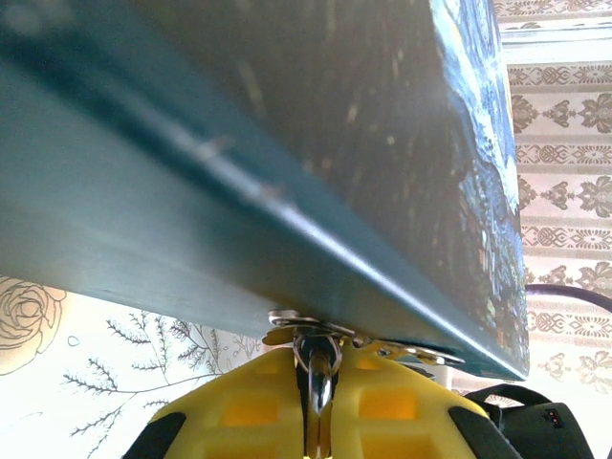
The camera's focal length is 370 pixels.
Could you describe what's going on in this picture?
A dark teal box with a swirling blue painted surface fills much of the view, seen very close up. Yellow gripper fingers are at its metal fastening. Behind it are a pale surface with floral line drawings and a light patterned curtain.
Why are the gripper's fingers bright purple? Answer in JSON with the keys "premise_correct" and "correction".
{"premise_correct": false, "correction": "The gripper's fingers are yellow, not purple."}
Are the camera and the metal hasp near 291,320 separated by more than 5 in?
No
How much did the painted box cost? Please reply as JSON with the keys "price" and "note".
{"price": null, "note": "The photo doesn't show what the box cost, so I can't tell."}
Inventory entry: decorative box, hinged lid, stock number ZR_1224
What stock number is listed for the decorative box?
The stock number listed is ZR_1224.
